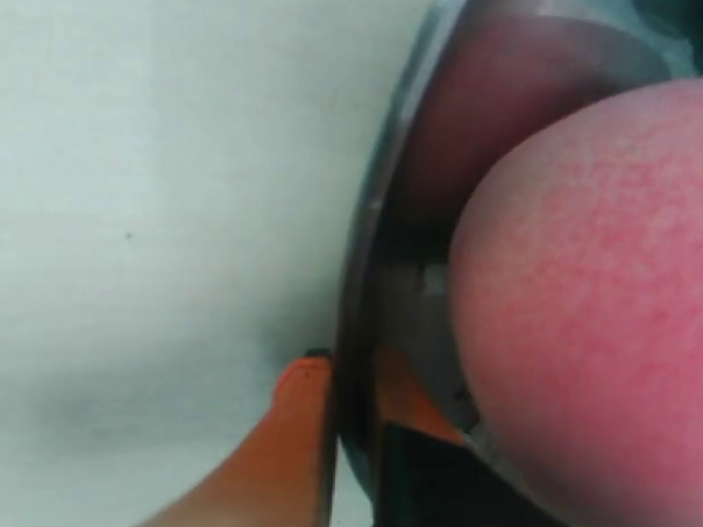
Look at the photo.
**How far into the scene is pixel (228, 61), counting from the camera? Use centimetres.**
12.1

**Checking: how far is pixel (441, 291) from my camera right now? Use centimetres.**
13.4

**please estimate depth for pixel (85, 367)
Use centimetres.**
12.7

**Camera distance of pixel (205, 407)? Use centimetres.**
14.5

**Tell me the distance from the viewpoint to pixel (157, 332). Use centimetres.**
13.3

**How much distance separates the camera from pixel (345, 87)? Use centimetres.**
13.6

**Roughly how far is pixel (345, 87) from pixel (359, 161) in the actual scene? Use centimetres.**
1.8

